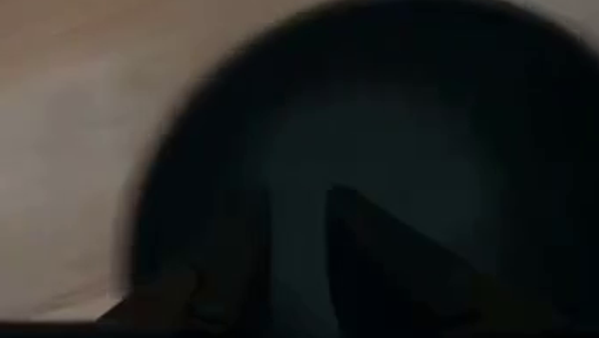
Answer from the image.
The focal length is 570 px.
Looking at this photo, what's the depth of the spot at (281, 122)? Use mm. Just the number. Answer: 209
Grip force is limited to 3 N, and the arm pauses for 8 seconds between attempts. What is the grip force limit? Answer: The grip force limit is 3 N.
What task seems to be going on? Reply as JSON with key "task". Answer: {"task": "moving the gripper over a dark round object"}
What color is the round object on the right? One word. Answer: Black
Please tell me the depth of the dark bowl at (420, 148) as seen from the camera. Use mm. Just the number. Answer: 214
I want to know how far the spot at (119, 236) is from the camera. Use mm. Just the number. Answer: 227
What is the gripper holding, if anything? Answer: The gripper doesn't clearly appear to be holding anything.
